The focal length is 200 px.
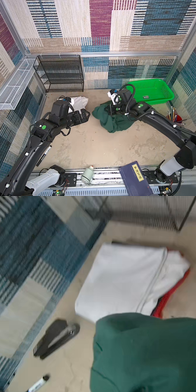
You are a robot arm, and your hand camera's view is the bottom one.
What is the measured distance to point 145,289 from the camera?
0.42 metres

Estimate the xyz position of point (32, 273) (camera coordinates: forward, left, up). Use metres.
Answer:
(0.727, 0.208, 0.060)

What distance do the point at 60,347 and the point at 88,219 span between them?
0.47m

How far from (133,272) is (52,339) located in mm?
299

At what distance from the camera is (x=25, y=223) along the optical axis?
679 mm

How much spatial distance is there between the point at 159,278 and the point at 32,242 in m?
0.45

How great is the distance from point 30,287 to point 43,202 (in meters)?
0.26

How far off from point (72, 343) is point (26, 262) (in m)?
0.30

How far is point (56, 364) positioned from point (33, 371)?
94 millimetres

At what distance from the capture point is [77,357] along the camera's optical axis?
1.825ft

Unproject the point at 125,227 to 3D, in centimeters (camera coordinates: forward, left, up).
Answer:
(68.1, -9.8, 21.0)

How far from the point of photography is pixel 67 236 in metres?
0.77

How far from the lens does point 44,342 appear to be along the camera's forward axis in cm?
60.4

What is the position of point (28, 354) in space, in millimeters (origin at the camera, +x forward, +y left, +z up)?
(685, 215, -186)

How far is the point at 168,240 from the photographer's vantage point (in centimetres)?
54.2

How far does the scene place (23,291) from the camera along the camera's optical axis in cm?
72.5

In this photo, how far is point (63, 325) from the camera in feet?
1.90

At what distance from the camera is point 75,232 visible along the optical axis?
78.8 centimetres
